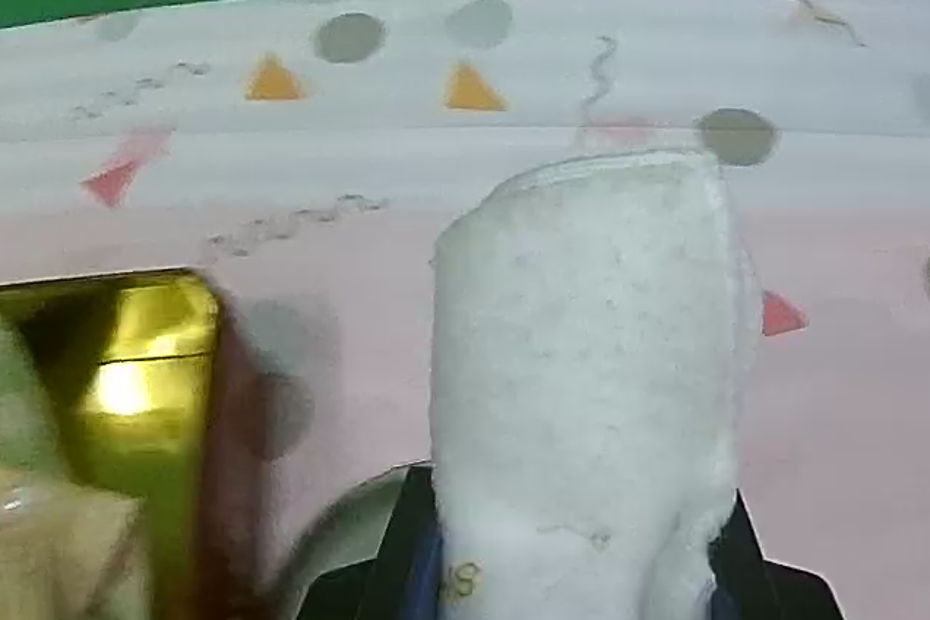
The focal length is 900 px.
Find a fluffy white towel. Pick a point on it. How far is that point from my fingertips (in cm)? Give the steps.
Where the fingertips would meet: pixel (570, 499), depth: about 13.1 cm
Fluffy white towel: pixel (587, 385), depth: about 10.6 cm
Forward = object depth - fingertip depth = 10.6 - 13.1 = -2.5 cm
Right of the fingertips: about 0.2 cm
Down from the fingertips: about -2.1 cm
Straight-line distance = sqrt(forward^2 + right^2 + down^2) = sqrt((-2.5)^2 + 0.2^2 + (-2.1)^2) = 3.3 cm
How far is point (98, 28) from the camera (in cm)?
39.6
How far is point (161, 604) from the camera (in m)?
0.232
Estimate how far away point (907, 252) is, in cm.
31.1
